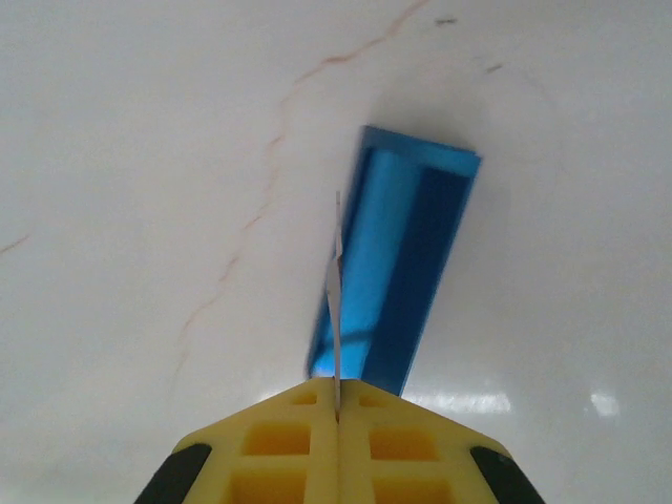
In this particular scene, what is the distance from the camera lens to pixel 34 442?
0.895ft

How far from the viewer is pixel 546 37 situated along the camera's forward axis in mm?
142

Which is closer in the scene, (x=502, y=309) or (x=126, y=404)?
(x=502, y=309)

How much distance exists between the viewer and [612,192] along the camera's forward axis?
0.489 feet

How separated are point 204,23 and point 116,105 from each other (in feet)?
0.192

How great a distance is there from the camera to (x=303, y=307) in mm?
194

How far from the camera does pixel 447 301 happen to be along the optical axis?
0.176m

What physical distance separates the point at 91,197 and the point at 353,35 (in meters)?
0.151

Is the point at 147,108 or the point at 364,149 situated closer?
the point at 364,149

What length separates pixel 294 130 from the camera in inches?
6.82

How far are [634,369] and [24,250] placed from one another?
305 millimetres

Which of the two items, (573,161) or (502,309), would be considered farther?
(502,309)

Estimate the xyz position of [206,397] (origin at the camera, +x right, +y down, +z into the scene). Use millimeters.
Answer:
(-70, 79, 224)

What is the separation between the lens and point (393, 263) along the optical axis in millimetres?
160

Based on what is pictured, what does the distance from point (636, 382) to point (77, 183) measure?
27.1 centimetres

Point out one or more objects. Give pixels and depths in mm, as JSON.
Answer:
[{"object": "blue card", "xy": [394, 263], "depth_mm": 160}, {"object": "table", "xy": [126, 158], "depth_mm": 197}]

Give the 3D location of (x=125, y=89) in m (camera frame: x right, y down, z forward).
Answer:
(-0.096, -0.075, 0.188)

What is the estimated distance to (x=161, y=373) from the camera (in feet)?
0.747
